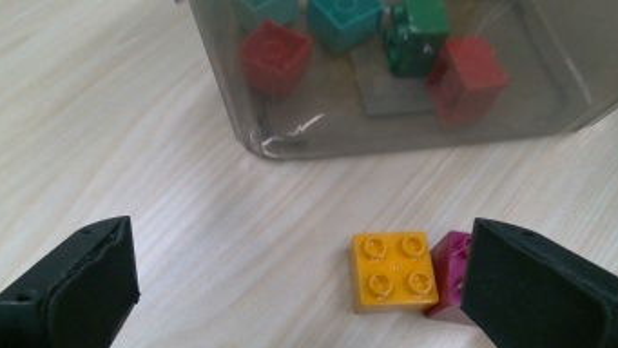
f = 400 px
Width-wise, the yellow brick at (394,270) comes in at 3.3 cm.
The depth at the magenta brick at (452,272) is 15.6 cm.
The yellow brick at (394,270) sits 16.6 cm from the camera.
